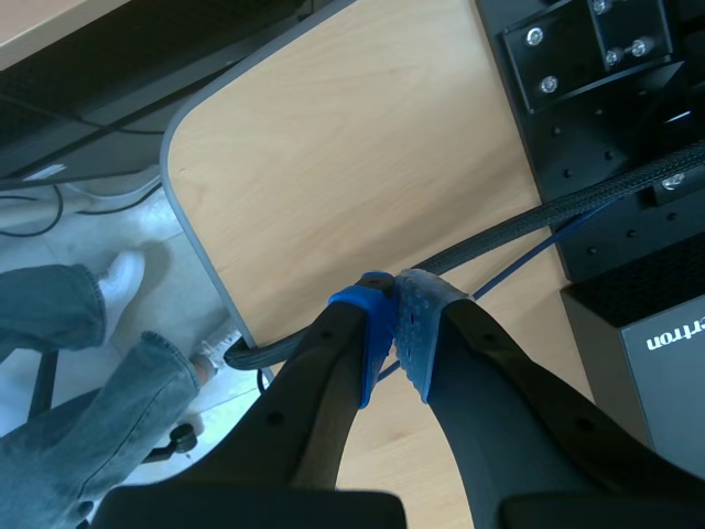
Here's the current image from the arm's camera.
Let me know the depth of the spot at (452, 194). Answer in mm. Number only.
306
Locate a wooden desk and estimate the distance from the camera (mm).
(343, 165), 300 mm
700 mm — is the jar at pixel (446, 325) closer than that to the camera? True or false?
jar not visible
